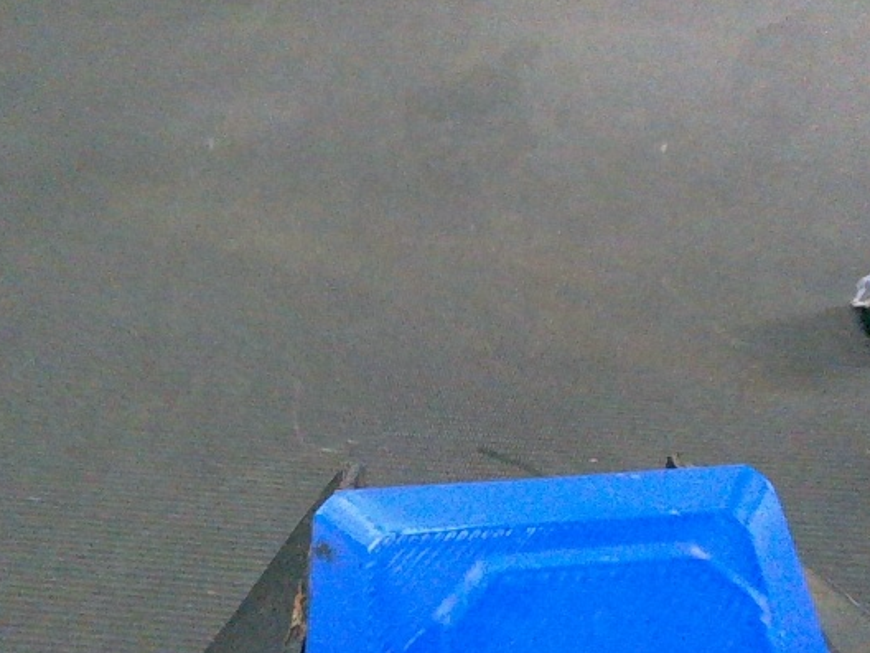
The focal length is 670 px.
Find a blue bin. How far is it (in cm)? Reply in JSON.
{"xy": [633, 597], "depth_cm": 6.2}
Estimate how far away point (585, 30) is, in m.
0.551
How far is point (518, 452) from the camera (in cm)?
27.0
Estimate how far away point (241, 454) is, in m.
0.271
